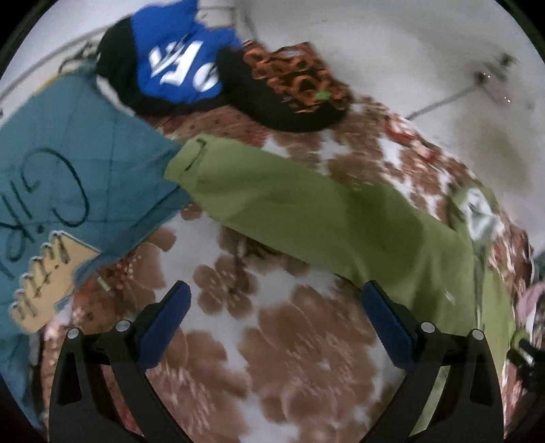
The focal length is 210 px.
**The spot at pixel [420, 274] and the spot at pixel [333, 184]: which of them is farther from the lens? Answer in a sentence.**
The spot at pixel [333, 184] lies farther out.

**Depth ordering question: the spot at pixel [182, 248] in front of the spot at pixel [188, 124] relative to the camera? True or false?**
true

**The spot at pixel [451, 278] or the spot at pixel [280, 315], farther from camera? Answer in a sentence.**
The spot at pixel [451, 278] is further.

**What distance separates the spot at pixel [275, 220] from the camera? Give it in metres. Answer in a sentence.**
I'd say 0.324 m.

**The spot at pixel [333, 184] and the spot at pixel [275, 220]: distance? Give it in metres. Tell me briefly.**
Best guess: 0.155 m.

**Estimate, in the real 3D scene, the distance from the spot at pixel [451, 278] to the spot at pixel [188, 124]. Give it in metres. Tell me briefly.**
Approximately 0.722 m.

